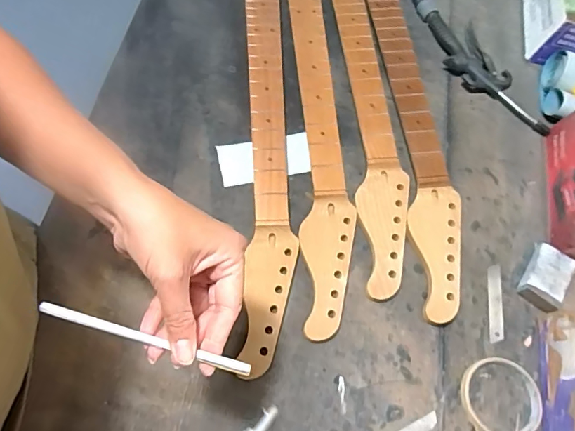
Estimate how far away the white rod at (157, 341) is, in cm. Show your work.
Edge pixels: (38, 307), (250, 372)
Real size ≈ 15.8 cm
Size in the image = √((250 − 38)² + (372 − 307)²) = 222 px
Focal length ≈ 450 px
Depth = focal length × real size / size in the image = 450 × 15.8 / 222 = 32.0 cm
